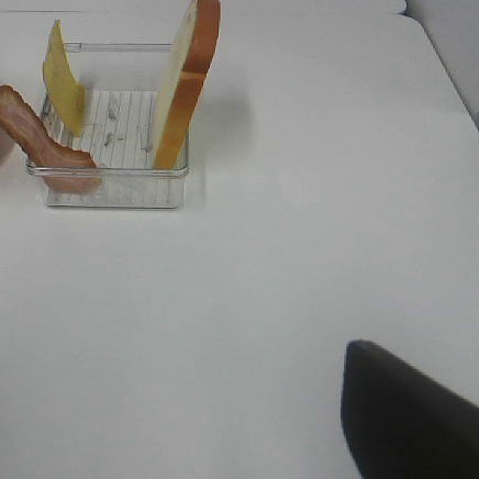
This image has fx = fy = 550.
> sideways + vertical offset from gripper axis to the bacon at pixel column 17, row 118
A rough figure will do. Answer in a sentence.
Shift it 4 inches left and 0 inches up.
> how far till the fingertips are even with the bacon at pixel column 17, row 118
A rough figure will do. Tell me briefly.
Roughly 13 inches.
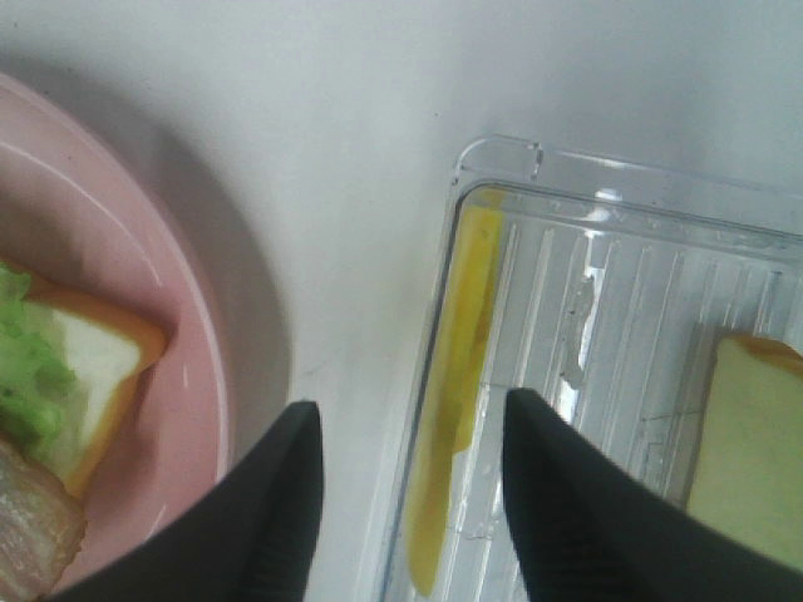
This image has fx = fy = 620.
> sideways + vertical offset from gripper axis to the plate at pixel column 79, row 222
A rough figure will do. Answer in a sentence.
Shift it 4 inches left and 1 inch up.
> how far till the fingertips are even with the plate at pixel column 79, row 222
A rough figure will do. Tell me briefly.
Roughly 3 inches.
